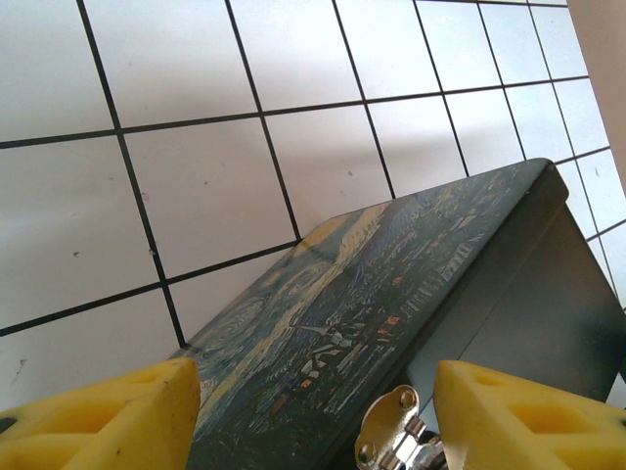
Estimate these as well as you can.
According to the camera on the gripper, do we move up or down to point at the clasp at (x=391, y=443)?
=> Down from the camera's view.
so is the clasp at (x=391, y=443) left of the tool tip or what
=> No.
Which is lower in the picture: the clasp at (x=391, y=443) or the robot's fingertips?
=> The clasp at (x=391, y=443) is lower in the picture.
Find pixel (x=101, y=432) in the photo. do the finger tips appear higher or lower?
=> The finger tips are higher in the photo.
